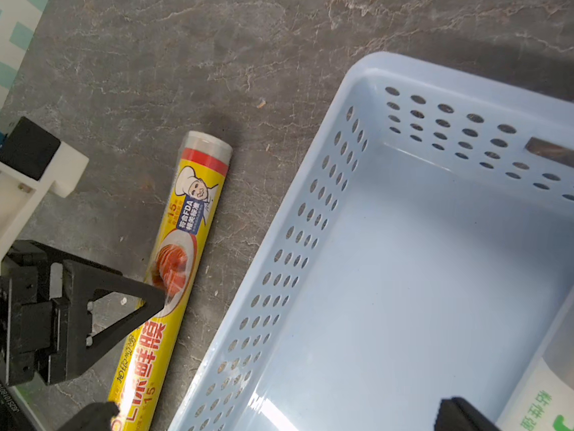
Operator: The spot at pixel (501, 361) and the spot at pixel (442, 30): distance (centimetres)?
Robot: roughly 22.2 cm
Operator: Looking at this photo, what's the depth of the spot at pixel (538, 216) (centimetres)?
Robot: roughly 22.1 cm
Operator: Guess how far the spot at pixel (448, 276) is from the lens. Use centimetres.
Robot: roughly 23.2 cm
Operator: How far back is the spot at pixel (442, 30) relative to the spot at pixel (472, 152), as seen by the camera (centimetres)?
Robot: roughly 5.6 cm
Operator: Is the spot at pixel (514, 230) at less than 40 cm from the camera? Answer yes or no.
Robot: yes
